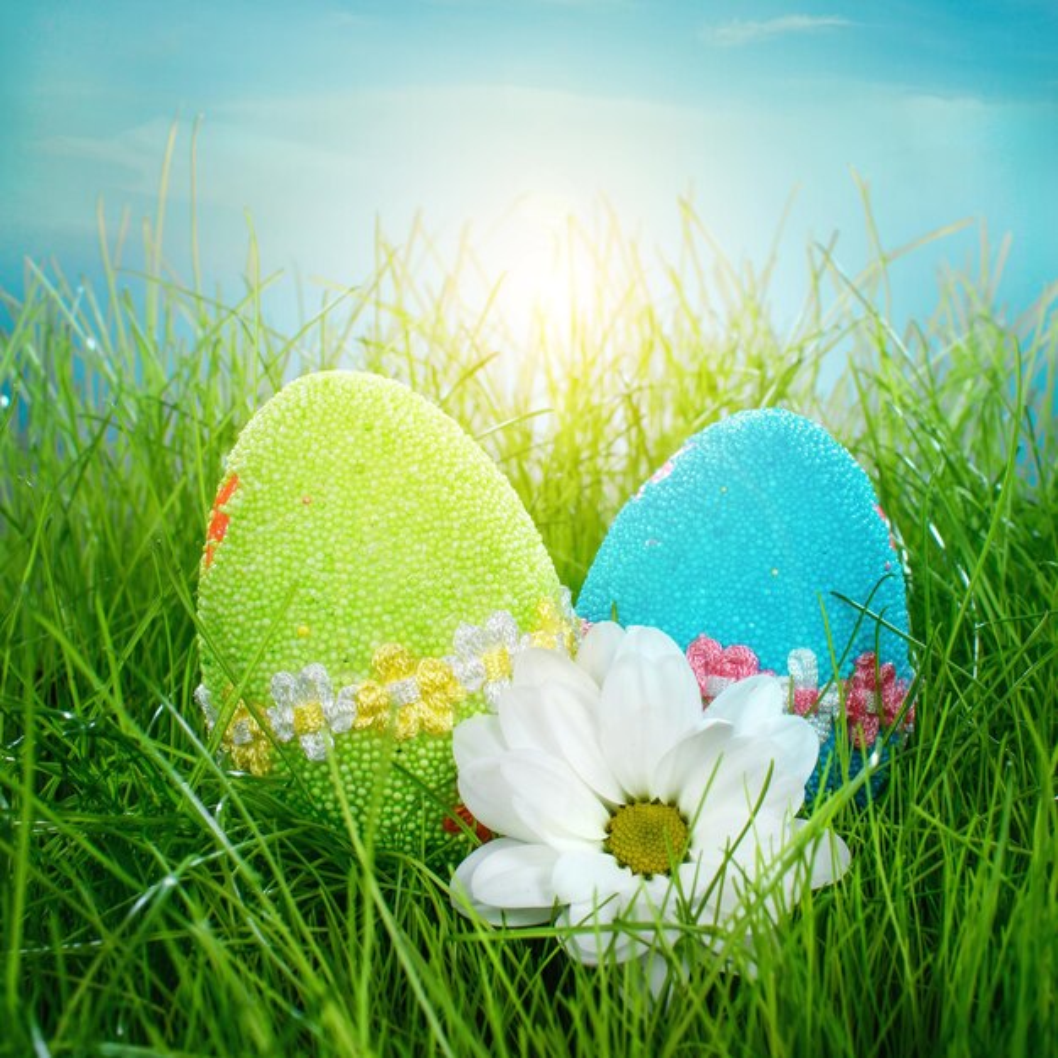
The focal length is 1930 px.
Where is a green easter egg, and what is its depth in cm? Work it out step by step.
Pixel: (365, 599)
Endpoints: (365, 376), (365, 828)
Apparent size = 828 - 376 = 452 px
Actual size ≈ 7.9 cm
Depth = focal length × actual size / apparent size = 1930 × 7.9 / 452 = 33.7 cm
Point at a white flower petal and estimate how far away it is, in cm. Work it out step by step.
Pixel: (646, 714)
Endpoints: (626, 790), (666, 636)
Apparent size = √((666 - 626)² + (790 - 636)²) = 159 px
Actual size ≈ 2.6 cm
Depth = focal length × actual size / apparent size = 1930 × 2.6 / 159 = 31.6 cm
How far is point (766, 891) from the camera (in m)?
0.286
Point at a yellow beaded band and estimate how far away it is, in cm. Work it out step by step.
Pixel: (387, 690)
Endpoints: (222, 744), (577, 629)
Apparent size = √((577 - 222)² + (744 - 629)²) = 373 px
Actual size ≈ 6.4 cm
Depth = focal length × actual size / apparent size = 1930 × 6.4 / 373 = 33.1 cm
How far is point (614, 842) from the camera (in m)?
0.315
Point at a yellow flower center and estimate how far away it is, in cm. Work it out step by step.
Pixel: (648, 837)
Endpoints: (607, 834), (688, 840)
Apparent size = √((688 - 607)² + (840 - 834)²) = 81 px
Actual size ≈ 1.3 cm
Depth = focal length × actual size / apparent size = 1930 × 1.3 / 81 = 31.0 cm
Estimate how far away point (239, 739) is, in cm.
34.5
